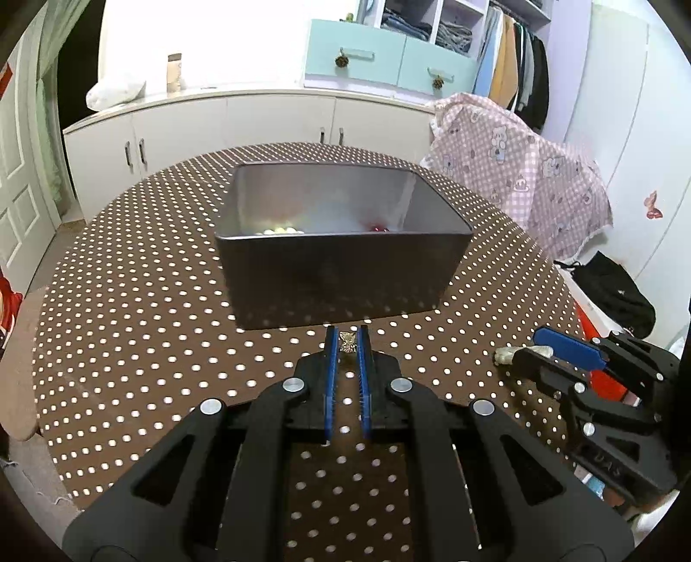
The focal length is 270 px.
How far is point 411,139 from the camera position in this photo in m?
0.96

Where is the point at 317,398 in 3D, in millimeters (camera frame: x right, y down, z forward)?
(-9, 41, 75)

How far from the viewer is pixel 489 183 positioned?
30.69 inches

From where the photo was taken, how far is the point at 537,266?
25.0cm

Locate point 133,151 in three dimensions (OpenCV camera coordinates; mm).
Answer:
(-798, -432, 682)

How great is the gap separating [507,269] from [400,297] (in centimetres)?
15.4

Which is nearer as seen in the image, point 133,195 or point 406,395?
point 406,395

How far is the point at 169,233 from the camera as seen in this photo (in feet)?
0.67

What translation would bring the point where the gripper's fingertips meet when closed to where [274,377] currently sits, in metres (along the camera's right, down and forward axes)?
(-0.039, 0.024, 0.000)

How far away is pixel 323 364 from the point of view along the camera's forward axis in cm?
9.1

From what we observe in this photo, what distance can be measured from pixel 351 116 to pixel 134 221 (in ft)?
2.77

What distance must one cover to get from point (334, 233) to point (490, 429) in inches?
3.79

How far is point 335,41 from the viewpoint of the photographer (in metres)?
0.71

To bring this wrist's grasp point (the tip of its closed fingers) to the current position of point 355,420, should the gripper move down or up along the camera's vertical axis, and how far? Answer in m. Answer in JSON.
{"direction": "down", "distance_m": 0.043}

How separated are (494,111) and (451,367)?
1.10 meters

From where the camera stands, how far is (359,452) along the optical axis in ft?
0.35

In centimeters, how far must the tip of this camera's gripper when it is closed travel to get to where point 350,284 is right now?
2.8

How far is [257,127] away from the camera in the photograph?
0.80 m

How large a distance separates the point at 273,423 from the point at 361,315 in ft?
0.35

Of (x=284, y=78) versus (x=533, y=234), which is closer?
(x=533, y=234)

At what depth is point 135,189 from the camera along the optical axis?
0.838ft

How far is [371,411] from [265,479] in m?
0.04

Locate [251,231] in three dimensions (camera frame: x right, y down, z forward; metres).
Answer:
(-0.077, -0.029, 0.206)

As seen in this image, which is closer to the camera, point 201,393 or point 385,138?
point 201,393

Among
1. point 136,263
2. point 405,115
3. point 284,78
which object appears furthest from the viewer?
point 284,78

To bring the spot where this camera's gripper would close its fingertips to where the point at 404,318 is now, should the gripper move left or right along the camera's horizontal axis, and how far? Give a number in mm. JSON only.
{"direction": "right", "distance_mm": 39}

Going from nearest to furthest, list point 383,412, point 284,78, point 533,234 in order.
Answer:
point 383,412 → point 533,234 → point 284,78
